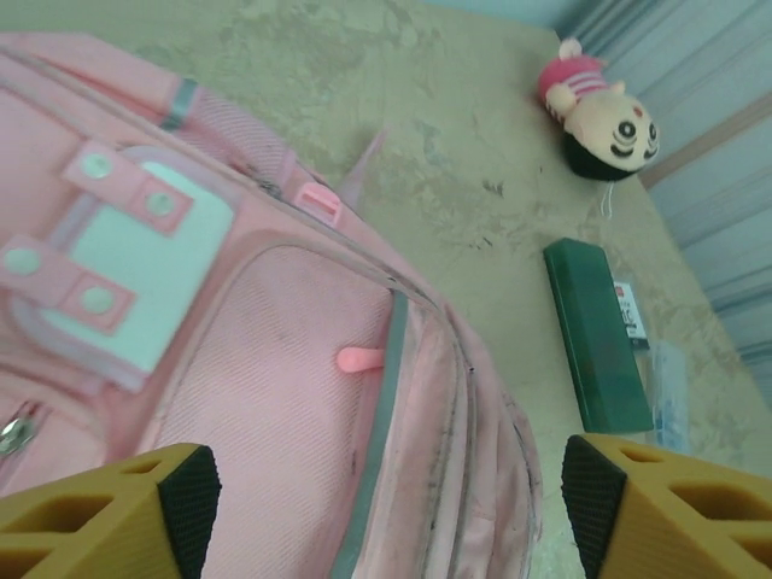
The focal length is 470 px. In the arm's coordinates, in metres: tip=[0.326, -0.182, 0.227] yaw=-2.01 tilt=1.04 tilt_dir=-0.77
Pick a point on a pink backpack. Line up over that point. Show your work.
Pink backpack: at (197, 294)
Where the gripper would land: (228, 507)
Gap right in the image ≈ -0.032 m
Gap up in the image ≈ 0.093 m
Image right, in the arm's axes = (cos(yaw), sin(yaw)) = (cos(-2.01), sin(-2.01)) = (-0.425, -0.905)
Image up, in the arm's axes = (-sin(yaw), cos(yaw)) = (0.905, -0.425)
Move = gap right × image right + gap up × image up = -0.032 × (-0.425, -0.905) + 0.093 × (0.905, -0.425) = (0.098, -0.011) m
Target = tip + move = (0.326, -0.182) + (0.098, -0.011) = (0.424, -0.193) m
Distance to move = √(0.098² + (-0.011)²) = 0.099 m
Lined up already (within 0.02 m)? 0.099 ≥ 0.02, so no
